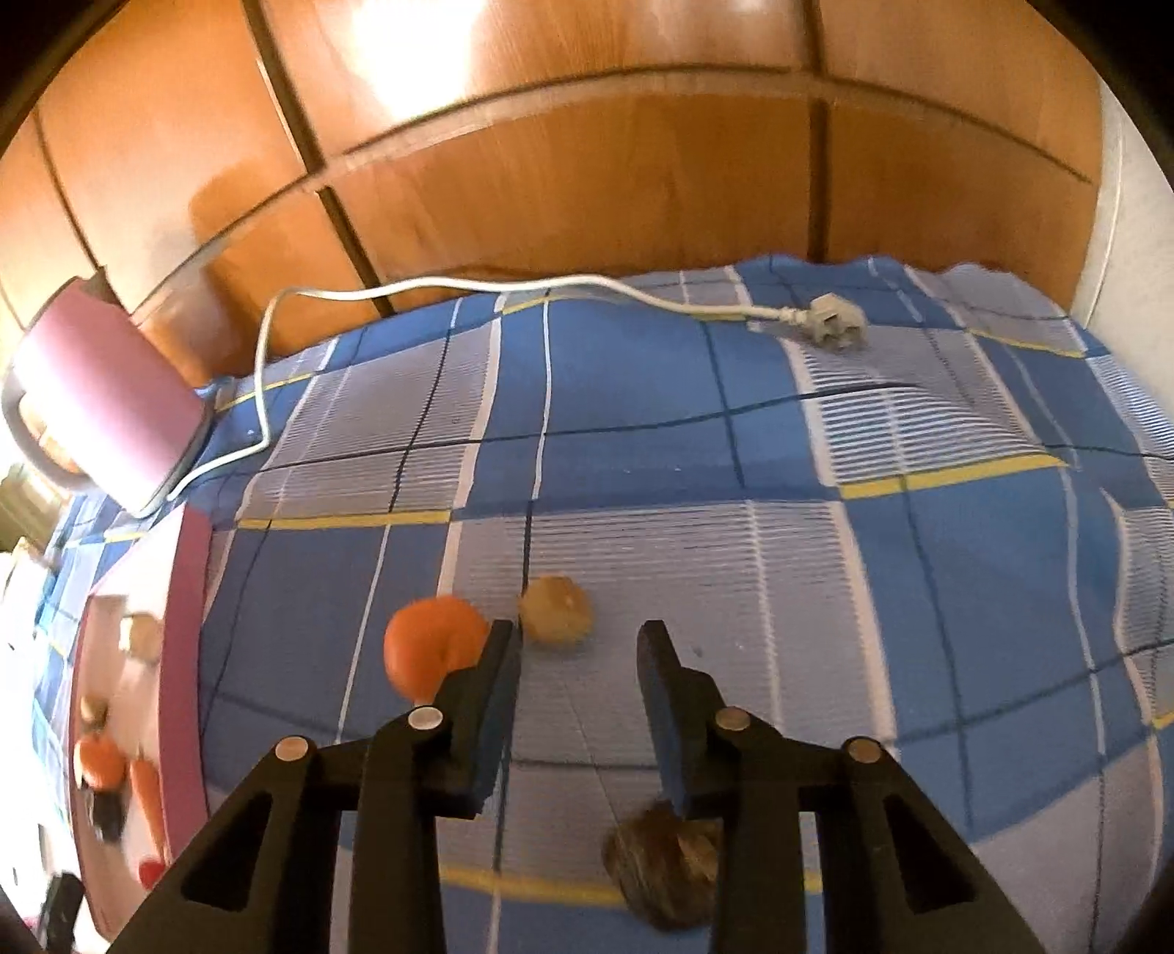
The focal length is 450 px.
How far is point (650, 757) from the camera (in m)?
0.133
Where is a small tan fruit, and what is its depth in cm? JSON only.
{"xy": [556, 609], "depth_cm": 15.1}
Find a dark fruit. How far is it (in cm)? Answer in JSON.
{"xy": [665, 874], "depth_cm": 9.0}
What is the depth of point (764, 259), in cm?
29.6
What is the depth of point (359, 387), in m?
0.292
